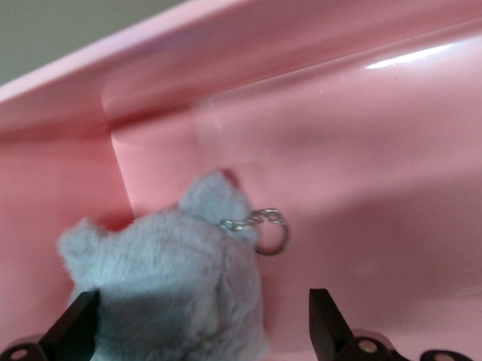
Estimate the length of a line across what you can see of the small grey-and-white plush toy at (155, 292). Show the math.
True size: about 7.0 cm
Edge pixels: (100, 304), (257, 271)
Size in the image = sqrt((257 - 100)^2 + (304 - 271)^2) = 160 px
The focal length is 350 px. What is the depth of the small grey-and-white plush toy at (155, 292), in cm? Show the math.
Distance = focal length * true size / size in the image = 350 * 7.0 / 160 = 15.3 cm
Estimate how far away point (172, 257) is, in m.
0.15
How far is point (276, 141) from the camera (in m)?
0.17
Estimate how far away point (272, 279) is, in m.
0.19
